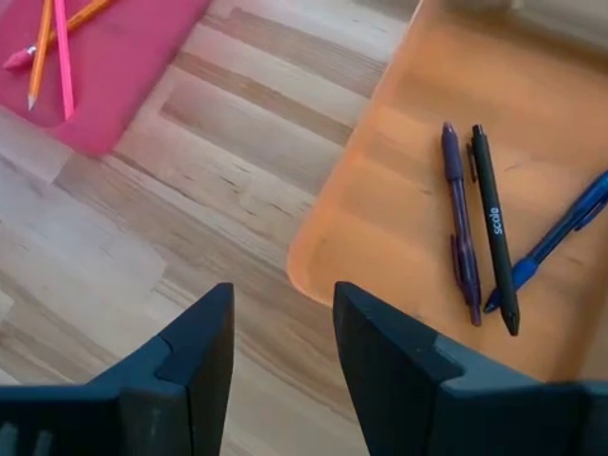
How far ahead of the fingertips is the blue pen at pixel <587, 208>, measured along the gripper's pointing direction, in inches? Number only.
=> 6.4
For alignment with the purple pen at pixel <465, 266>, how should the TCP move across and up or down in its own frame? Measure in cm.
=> right: 13.2, down: 6.2
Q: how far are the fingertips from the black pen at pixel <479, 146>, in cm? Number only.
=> 24.5
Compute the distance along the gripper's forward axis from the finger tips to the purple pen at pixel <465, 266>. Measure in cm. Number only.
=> 15.0
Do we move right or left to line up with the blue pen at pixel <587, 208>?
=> right
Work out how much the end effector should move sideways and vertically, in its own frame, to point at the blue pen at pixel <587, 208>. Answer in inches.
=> right: 8.4, down: 1.0
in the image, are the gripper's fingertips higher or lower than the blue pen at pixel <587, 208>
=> lower
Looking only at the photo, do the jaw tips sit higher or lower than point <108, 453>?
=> higher
